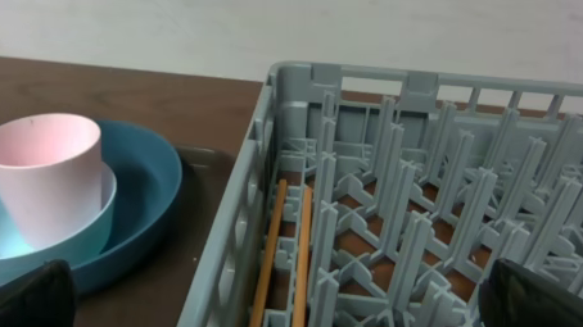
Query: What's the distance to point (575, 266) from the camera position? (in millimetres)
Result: ~322 millimetres
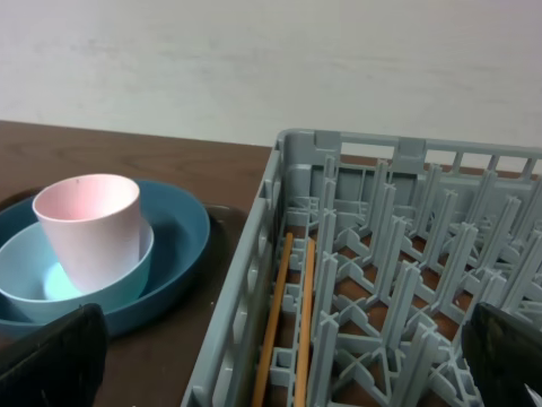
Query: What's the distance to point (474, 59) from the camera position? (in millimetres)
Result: ~501 millimetres
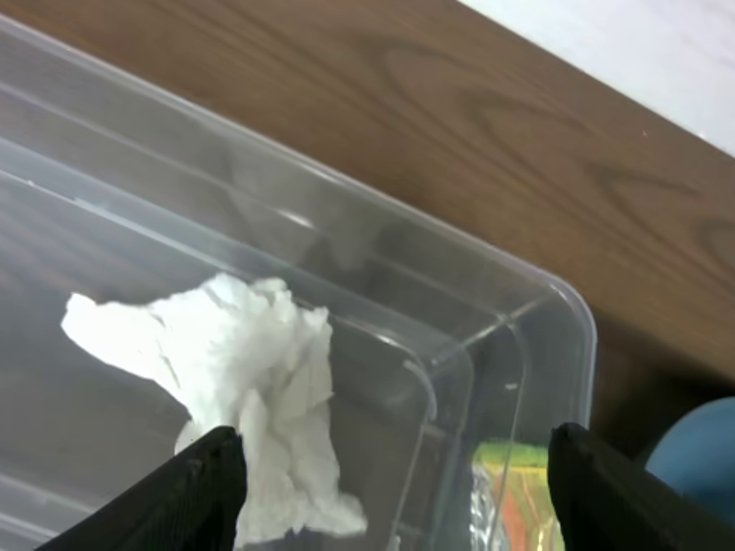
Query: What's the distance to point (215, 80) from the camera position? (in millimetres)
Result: ~306 millimetres
